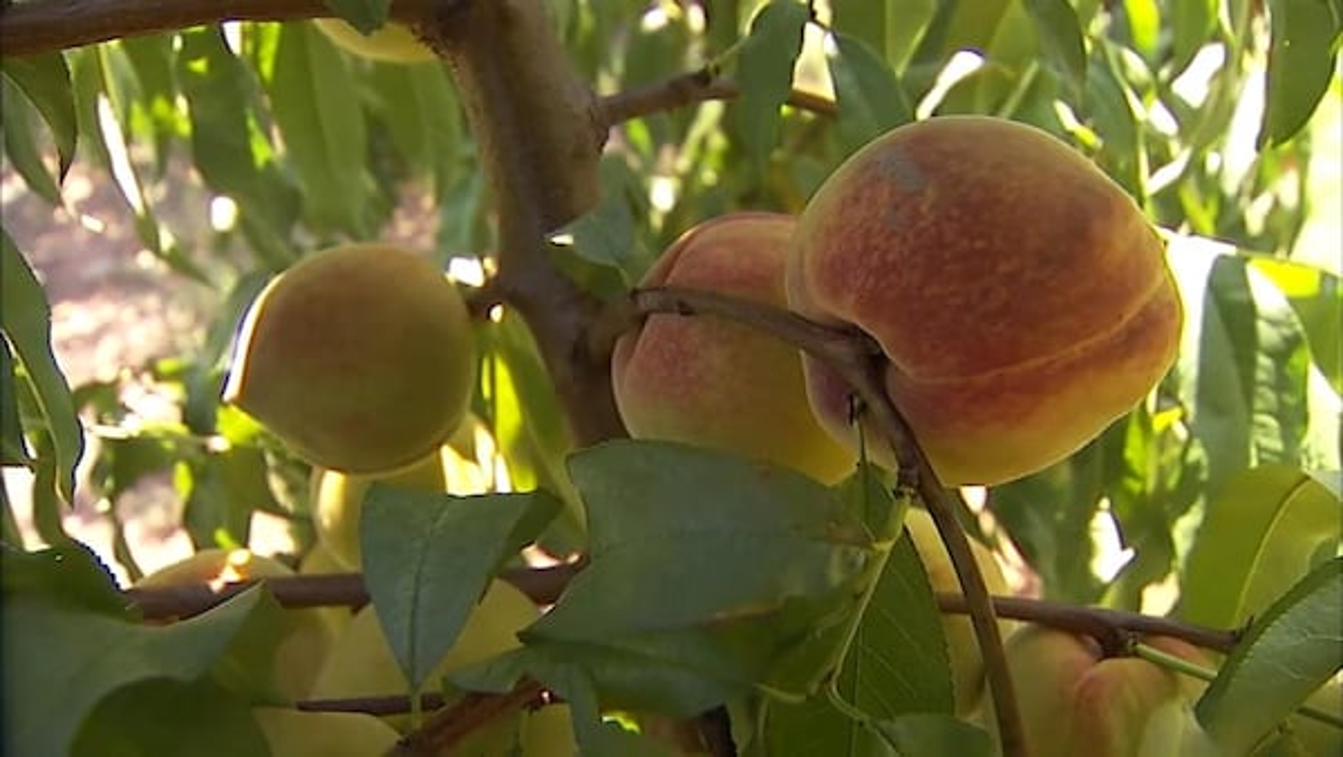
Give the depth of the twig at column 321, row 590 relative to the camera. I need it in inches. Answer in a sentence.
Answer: Along the camera's viewing axis, the twig at column 321, row 590 is 23.3 in out.
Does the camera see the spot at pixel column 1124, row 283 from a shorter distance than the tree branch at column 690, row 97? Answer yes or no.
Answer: Yes
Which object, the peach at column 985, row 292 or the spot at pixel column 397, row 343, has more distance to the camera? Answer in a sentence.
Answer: Comparing the peach at column 985, row 292 with the spot at pixel column 397, row 343, the object at greater depth is the spot at pixel column 397, row 343.
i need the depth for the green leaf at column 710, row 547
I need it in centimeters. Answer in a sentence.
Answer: The distance from the camera to the green leaf at column 710, row 547 is 46.5 cm.
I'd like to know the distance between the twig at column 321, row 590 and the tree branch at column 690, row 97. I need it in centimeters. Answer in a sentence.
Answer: The vector from the twig at column 321, row 590 to the tree branch at column 690, row 97 has a length of 15.2 cm.
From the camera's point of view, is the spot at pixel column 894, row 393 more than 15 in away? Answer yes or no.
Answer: Yes
